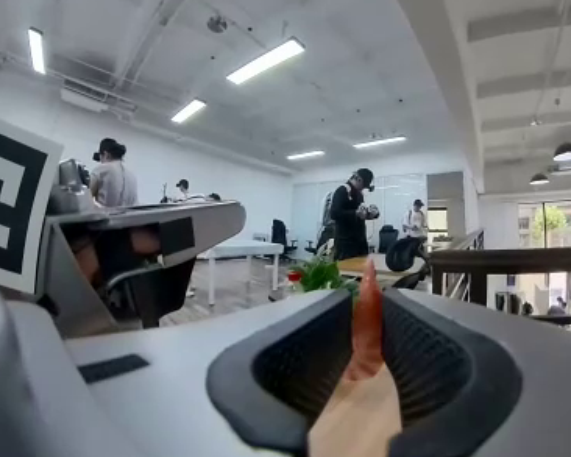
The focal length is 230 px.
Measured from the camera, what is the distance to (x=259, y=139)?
6692mm

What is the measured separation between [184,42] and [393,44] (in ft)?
11.26

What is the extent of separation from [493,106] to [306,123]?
15.647 ft

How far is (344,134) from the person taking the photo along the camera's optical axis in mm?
6444

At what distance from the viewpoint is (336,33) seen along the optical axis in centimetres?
263.8

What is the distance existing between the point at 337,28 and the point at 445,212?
187.00 inches

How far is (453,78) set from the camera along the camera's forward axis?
114.4 cm

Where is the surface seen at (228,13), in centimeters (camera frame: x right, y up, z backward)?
(-102.1, 281.8, -253.2)

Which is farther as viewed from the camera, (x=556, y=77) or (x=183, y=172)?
(x=183, y=172)

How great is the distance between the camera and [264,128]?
22.003ft

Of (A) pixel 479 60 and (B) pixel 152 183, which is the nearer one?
(A) pixel 479 60

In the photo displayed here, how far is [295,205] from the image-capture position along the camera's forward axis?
7.24m

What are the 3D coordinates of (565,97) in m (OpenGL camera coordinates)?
(5.262, 2.324, -1.938)

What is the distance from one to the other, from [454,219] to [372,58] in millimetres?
4196

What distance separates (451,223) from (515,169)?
2.70 metres

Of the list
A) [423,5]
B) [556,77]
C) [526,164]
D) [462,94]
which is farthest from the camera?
[526,164]

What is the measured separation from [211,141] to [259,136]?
141.0 centimetres

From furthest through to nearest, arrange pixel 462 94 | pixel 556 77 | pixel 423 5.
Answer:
pixel 556 77
pixel 462 94
pixel 423 5

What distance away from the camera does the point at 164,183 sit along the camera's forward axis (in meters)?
5.78

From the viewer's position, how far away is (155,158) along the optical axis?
5.60 metres

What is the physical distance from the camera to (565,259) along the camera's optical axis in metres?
0.42

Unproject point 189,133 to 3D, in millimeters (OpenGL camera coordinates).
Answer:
(-2480, 2216, -5699)

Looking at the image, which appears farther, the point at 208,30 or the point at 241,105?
the point at 241,105
